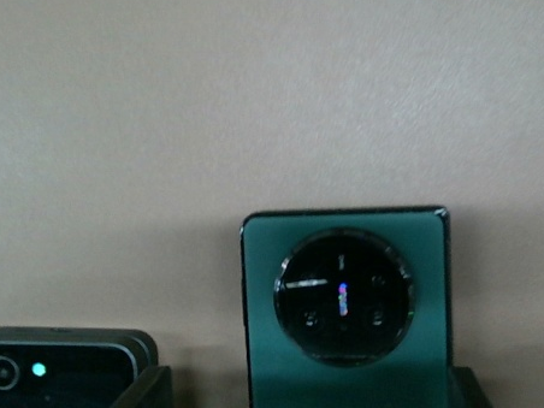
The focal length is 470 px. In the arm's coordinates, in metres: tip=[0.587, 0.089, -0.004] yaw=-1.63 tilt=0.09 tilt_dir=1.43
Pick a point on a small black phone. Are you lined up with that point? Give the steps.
Small black phone: pixel (53, 379)
Where the gripper would land: (310, 377)
Offset right in the picture ~ -0.088 m
Offset up in the picture ~ 0.003 m
Picture right, in the arm's axes = (cos(yaw), sin(yaw)) = (cos(-1.63), sin(-1.63)) = (-0.059, -0.998)
Picture up, in the arm's axes = (-sin(yaw), cos(yaw)) = (0.998, -0.059)
Move = offset right * picture right + offset up * picture up = -0.088 * (-0.059, -0.998) + 0.003 * (0.998, -0.059) = (0.008, 0.088) m
New position = tip + move = (0.587, 0.089) + (0.008, 0.088) = (0.595, 0.177) m
Distance to move = sqrt(0.008**2 + 0.088**2) = 0.088 m
Lined up (within 0.02 m)? 0.088 >= 0.02, so no
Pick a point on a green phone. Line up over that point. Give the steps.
Green phone: pixel (348, 389)
Where the gripper would land: (310, 377)
Offset right in the picture ~ 0.015 m
Offset up in the picture ~ 0.005 m, after correcting for the viewing angle (in raw pixels, the point is below the landing spot)
Picture right, in the arm's axes = (cos(yaw), sin(yaw)) = (cos(-1.63), sin(-1.63)) = (-0.059, -0.998)
Picture up, in the arm's axes = (-sin(yaw), cos(yaw)) = (0.998, -0.059)
Move = offset right * picture right + offset up * picture up = 0.015 * (-0.059, -0.998) + 0.005 * (0.998, -0.059) = (0.004, -0.015) m
New position = tip + move = (0.587, 0.089) + (0.004, -0.015) = (0.591, 0.074) m
Distance to move = sqrt(0.004**2 + (-0.015)**2) = 0.016 m
Lined up to begin with (within 0.02 m)? 0.016 < 0.02, so yes
